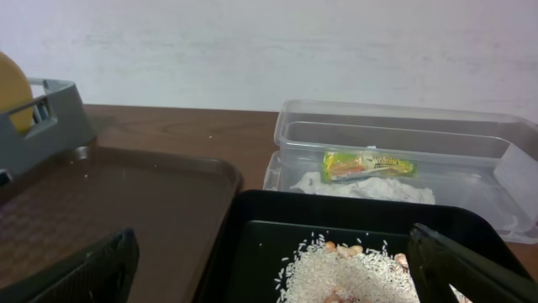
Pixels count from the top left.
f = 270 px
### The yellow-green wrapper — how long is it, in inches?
roughly 5.0 in

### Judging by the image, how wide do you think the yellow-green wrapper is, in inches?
roughly 1.4 in

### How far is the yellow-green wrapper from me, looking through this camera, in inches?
roughly 14.8 in

